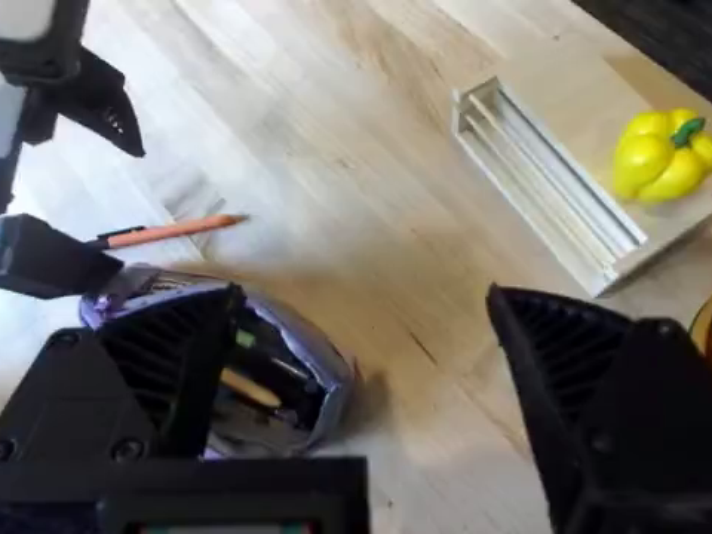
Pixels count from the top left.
> Estimate the distance that separates the surface at column 389, row 325 and the surface at column 653, row 469. Give it in cm. A rough figure will do.
33 cm
> Compute the depth difference, the surface at column 42, row 147 minus the surface at column 389, row 325. Give it in cm. A rough figure will do.
10 cm
> How much more remote from the camera is the surface at column 574, row 249 than the surface at column 653, row 469, in cm? A rough figure will do.
31 cm
> Which one is more distant from the lens: the surface at column 21, row 100 or the surface at column 561, row 132?
The surface at column 561, row 132
> Tell me the distance between the camera and the surface at column 619, row 129. Give it in cm. A rough figure will do.
39 cm
